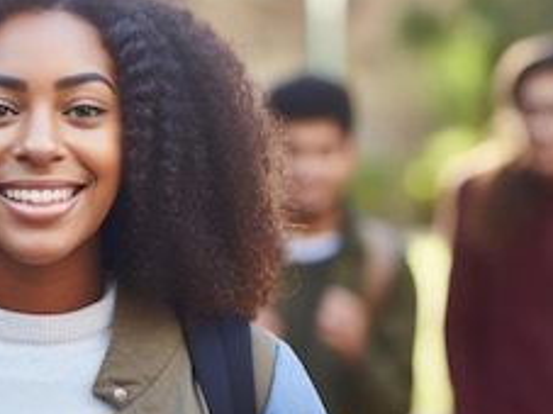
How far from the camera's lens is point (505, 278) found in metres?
6.60

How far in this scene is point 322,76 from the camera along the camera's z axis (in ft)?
18.8

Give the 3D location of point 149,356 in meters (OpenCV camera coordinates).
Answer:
(-0.17, 0.20, 2.84)

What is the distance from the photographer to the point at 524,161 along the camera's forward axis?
21.9 feet

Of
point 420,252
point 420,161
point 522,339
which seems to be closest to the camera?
point 522,339

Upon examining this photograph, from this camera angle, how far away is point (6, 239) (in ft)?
9.28

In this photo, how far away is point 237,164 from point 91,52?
0.90 feet

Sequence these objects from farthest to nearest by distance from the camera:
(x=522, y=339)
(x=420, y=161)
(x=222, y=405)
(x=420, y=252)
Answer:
(x=420, y=161) > (x=420, y=252) > (x=522, y=339) > (x=222, y=405)

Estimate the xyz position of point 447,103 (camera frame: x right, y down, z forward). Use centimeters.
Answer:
(386, -235, 4833)

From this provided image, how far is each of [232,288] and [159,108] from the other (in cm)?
27

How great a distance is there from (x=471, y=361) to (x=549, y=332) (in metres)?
0.29

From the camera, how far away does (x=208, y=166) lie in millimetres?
2970

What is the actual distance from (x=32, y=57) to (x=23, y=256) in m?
0.27

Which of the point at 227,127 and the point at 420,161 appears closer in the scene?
the point at 227,127

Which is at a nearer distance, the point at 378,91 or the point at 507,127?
the point at 507,127

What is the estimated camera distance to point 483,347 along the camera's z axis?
21.9 feet

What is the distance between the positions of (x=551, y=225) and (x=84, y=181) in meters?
3.84

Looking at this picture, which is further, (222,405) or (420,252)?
(420,252)

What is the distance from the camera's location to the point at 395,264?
560cm

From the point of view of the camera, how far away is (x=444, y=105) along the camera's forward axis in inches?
1910

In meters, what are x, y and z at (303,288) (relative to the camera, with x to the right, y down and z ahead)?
(0.07, 0.21, 5.55)

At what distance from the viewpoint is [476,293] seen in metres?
6.71

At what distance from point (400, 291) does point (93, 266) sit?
2647 mm
